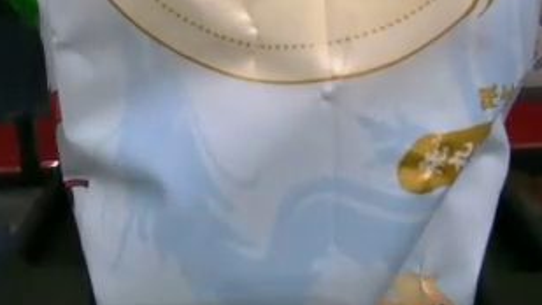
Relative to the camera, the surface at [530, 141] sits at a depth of 515 millimetres.
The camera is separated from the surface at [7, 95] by 438 millimetres.
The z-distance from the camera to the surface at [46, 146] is 426 millimetres.
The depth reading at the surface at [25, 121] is 424 millimetres.
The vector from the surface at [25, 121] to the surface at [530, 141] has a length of 415 millimetres.
